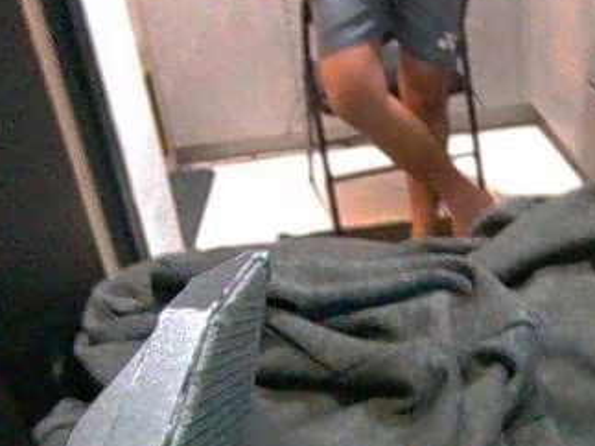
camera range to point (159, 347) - 9 centimetres.
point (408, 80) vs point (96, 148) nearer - Point (96, 148).
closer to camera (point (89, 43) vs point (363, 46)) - Point (89, 43).
